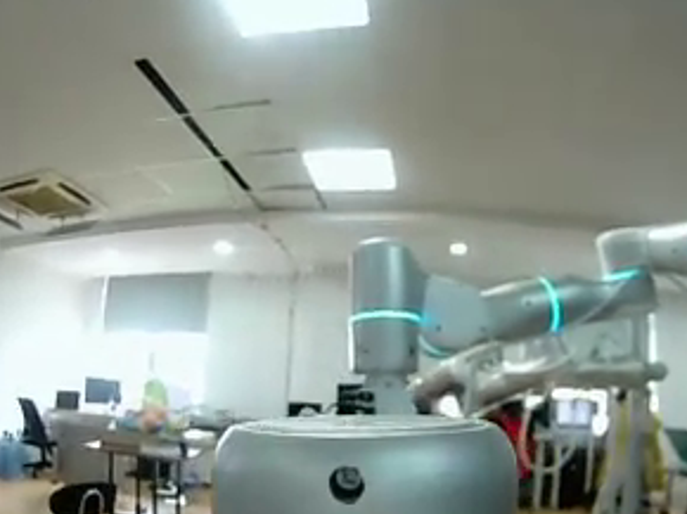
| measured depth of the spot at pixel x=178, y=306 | 517.8 cm |
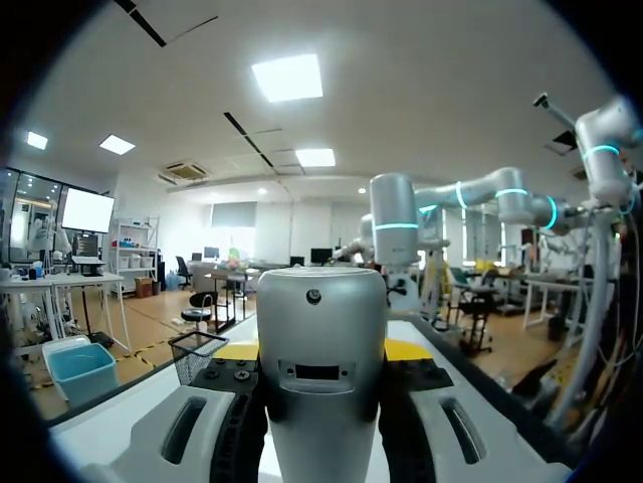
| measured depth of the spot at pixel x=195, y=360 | 22.2 cm |
